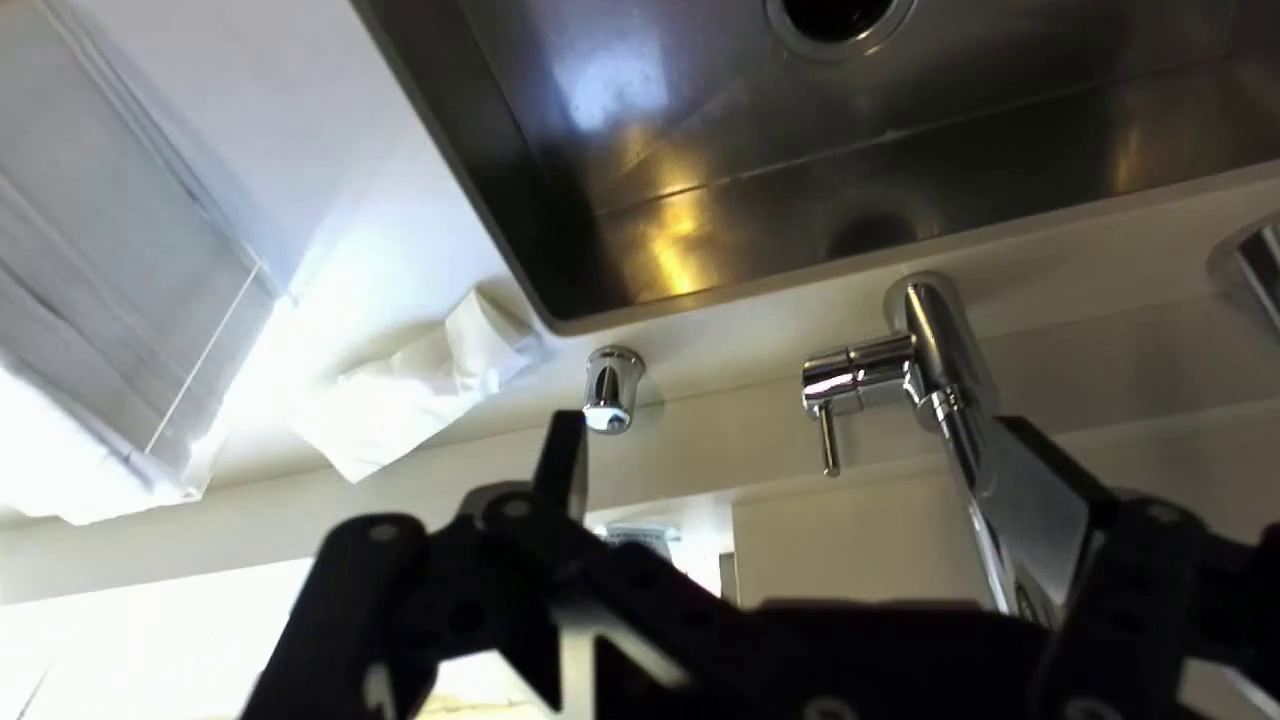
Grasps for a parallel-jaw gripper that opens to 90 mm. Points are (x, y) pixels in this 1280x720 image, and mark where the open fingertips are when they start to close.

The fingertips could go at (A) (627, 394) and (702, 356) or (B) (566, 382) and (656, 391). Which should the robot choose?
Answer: B

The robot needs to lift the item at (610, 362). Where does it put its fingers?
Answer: [[575, 385], [648, 388]]

